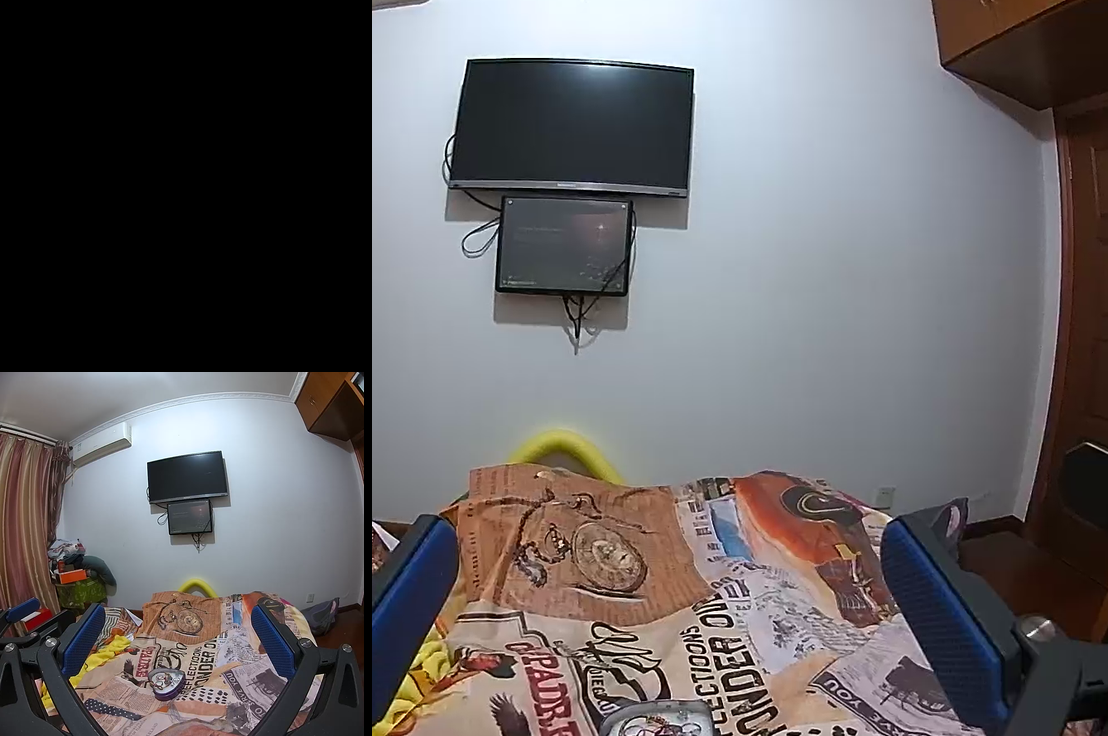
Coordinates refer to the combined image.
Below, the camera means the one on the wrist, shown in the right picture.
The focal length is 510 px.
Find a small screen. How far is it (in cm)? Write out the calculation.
Position in the image: (562, 246)
Edge pixels: (496, 243), (633, 250)
Span in pixels = √((633 − 496)² + (250 − 243)²) = 137 px
Real span ≈ 40.7 cm
Depth = focal length × real span ÷ span in pixels = 510 × 40.7 ÷ 137 = 151.5 cm
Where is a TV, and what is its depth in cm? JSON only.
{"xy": [574, 128], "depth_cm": 138.3}
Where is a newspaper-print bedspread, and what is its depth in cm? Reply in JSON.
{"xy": [751, 637], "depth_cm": 52.5}
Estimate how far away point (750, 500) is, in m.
0.972
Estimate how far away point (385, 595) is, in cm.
8.3
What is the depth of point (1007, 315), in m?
1.827
